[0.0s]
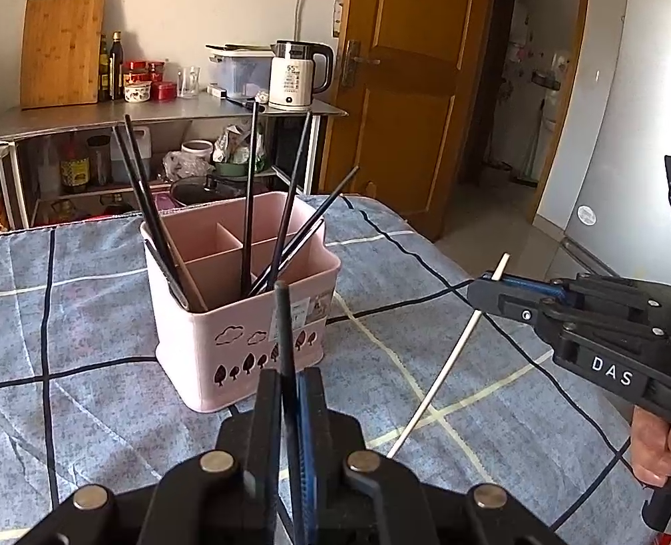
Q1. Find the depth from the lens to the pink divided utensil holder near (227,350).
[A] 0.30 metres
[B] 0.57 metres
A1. A

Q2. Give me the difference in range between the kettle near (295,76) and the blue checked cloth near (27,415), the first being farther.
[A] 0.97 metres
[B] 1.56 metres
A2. A

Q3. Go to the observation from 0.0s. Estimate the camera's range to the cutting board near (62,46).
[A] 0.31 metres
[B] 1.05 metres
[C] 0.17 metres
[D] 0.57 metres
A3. B

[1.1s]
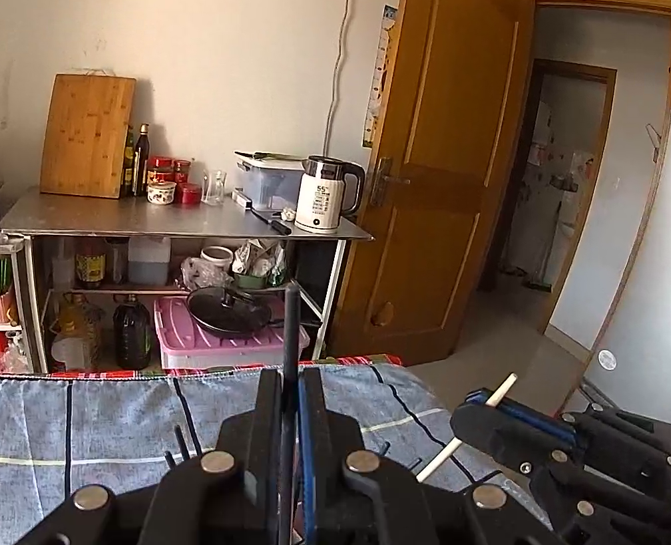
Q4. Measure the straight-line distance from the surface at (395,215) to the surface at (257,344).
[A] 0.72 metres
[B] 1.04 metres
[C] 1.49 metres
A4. A

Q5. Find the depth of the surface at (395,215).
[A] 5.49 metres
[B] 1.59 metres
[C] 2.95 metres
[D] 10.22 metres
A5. B

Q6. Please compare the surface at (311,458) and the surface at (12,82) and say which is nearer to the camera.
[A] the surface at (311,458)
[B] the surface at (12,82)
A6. A

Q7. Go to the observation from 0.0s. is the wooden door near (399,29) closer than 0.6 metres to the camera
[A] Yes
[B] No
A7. B

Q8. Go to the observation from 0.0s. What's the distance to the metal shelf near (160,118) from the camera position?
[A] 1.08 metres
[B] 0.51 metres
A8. A

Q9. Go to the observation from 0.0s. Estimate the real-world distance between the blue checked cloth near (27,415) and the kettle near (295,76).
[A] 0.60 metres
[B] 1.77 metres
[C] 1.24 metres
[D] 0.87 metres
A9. C

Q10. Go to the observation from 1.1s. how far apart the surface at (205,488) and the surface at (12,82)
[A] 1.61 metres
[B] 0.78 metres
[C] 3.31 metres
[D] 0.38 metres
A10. A

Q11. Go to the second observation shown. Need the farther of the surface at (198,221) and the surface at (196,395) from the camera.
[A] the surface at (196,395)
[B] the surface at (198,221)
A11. B

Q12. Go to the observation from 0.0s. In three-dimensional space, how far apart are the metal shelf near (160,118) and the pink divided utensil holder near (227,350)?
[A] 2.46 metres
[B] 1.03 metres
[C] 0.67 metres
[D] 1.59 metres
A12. B

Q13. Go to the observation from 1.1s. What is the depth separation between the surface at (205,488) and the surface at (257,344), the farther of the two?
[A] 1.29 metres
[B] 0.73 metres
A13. A

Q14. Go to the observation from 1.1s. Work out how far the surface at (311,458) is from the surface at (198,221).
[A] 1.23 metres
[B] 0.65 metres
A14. A

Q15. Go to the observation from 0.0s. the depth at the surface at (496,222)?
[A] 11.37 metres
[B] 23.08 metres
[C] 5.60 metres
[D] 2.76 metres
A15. D

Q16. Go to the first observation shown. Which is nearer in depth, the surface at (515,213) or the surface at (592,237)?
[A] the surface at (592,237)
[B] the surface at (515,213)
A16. A

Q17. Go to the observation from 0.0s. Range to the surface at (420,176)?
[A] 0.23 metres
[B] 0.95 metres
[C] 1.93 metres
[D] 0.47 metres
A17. C

